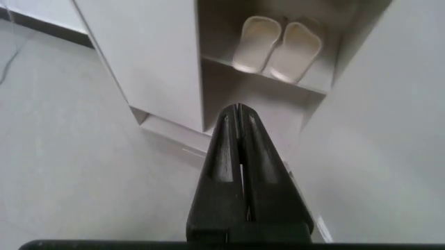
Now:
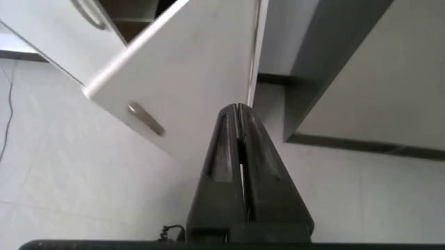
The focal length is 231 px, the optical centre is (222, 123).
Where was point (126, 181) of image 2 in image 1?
[106, 202]
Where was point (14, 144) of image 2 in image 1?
out of view
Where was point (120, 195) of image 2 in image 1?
[92, 220]
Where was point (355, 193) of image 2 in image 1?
out of view
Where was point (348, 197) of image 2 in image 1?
out of view
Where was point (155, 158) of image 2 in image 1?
[154, 180]
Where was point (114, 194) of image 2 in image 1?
[84, 217]
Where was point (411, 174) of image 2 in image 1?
out of view
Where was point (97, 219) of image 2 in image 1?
hidden
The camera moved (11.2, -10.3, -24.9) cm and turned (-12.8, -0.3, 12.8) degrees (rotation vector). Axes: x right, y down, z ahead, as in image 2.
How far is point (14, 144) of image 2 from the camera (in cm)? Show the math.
Match in image 1: out of view, so can't triangulate
Depth ≈ 115.9 cm
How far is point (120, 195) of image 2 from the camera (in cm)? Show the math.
Match in image 1: (92, 220)
Lens distortion: small
With the camera's turn undone = (92, 220) rotated by (12.8, 0.3, -12.8) degrees = (121, 187)
Disparity in y = 187 - 195 = -8 px, too small to triangulate
Depth ≈ 104.8 cm
